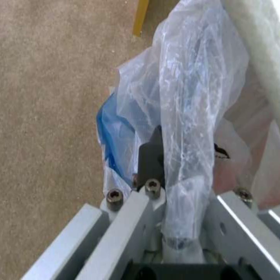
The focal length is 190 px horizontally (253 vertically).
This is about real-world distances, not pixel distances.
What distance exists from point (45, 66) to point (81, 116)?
0.149 meters

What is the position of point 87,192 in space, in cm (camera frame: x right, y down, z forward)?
(-11.4, 8.6, 42.3)

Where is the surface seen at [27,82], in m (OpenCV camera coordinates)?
(-0.280, -0.107, 0.480)

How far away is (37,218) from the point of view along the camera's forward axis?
379mm

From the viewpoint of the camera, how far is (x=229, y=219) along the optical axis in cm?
8.1

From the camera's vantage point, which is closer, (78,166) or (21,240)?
(21,240)

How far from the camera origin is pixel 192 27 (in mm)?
111

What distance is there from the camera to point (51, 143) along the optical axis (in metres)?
0.440

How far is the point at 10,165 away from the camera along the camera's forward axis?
40.1 cm

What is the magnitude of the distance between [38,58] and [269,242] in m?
0.580

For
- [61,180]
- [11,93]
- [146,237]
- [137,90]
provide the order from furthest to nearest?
[11,93] > [61,180] > [137,90] > [146,237]

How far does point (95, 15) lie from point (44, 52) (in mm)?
202

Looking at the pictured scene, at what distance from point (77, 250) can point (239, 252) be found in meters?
0.065

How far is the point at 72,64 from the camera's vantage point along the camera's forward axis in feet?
1.753

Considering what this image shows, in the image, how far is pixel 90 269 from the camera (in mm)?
61

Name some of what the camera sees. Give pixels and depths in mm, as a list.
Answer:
- bag (190, 116): 102 mm

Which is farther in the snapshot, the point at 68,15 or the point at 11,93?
the point at 68,15

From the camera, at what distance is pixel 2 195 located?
0.379m
